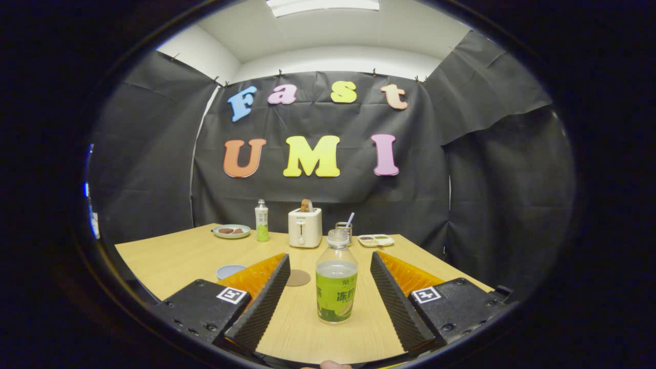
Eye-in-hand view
**Question:** Estimate how far from the lens the bottle at pixel [336, 287] is.
**Answer:** 17.4 centimetres

**Question:** Estimate how far from the lens pixel [327, 208] is.
**Answer:** 94.2 centimetres

**Question:** Estimate how far from the lens pixel [352, 279] is.
**Answer:** 18.3 centimetres

**Question:** Estimate how far from the lens pixel [276, 217] is.
**Answer:** 93.8 centimetres

